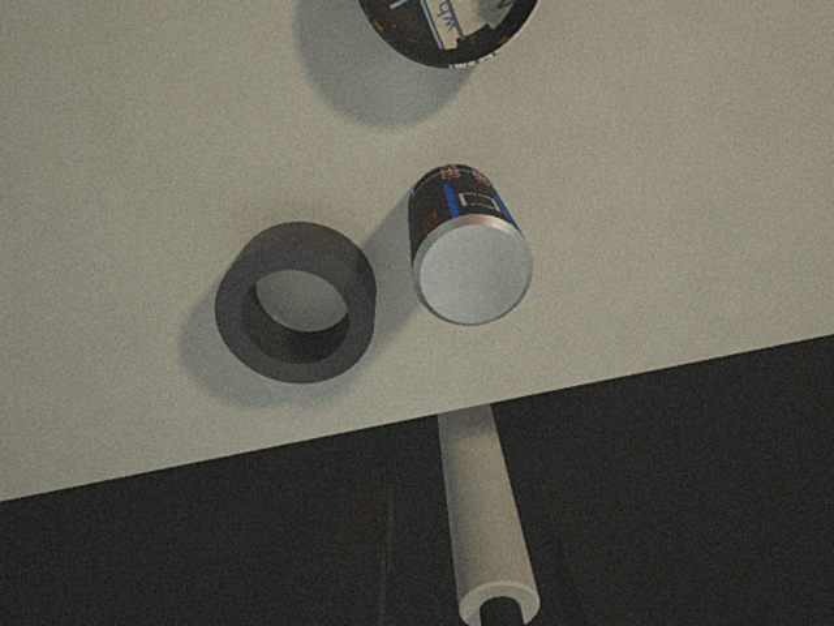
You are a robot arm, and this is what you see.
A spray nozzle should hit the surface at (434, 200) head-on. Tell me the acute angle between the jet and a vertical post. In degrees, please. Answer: 90
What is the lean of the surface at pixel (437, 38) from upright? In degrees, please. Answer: 48
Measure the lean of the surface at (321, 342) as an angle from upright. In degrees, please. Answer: 0
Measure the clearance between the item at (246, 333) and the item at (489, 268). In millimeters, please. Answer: 42
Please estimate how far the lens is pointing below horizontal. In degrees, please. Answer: 62
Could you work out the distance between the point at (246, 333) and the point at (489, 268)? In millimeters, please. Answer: 193
